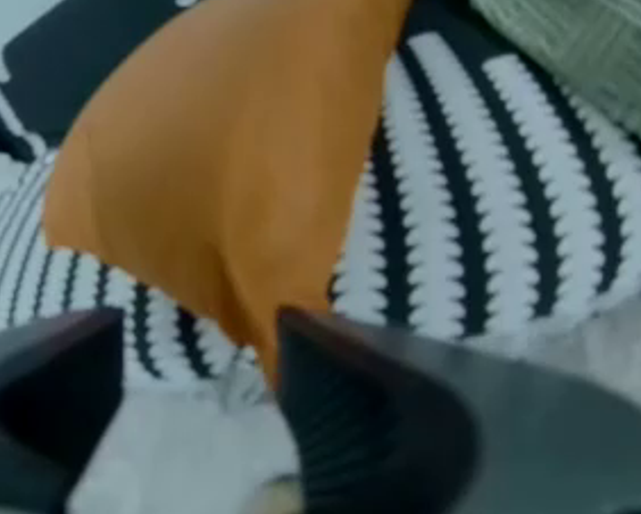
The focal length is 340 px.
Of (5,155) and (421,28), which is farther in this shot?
(5,155)

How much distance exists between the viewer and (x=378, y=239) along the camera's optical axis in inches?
12.91

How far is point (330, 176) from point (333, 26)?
0.417 ft

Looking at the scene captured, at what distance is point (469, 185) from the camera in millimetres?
326

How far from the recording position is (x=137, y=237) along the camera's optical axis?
0.732ft

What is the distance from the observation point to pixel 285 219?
0.632 ft

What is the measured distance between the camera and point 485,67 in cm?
37.5

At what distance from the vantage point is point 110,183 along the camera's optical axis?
225 millimetres

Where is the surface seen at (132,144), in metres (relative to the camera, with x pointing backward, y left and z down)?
(-0.214, 0.134, -0.078)

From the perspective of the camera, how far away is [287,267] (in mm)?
194

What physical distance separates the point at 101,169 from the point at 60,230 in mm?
125

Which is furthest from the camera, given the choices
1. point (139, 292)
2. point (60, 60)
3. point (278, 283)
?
point (60, 60)

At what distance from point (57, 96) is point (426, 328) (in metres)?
0.824

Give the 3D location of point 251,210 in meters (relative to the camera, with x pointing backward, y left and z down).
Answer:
(-0.188, 0.037, -0.025)

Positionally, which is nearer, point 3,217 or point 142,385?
point 142,385

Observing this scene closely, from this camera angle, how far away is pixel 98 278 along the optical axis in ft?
1.274

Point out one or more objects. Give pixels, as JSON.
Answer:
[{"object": "cushion", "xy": [239, 130]}]

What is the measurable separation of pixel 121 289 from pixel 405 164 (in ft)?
1.143
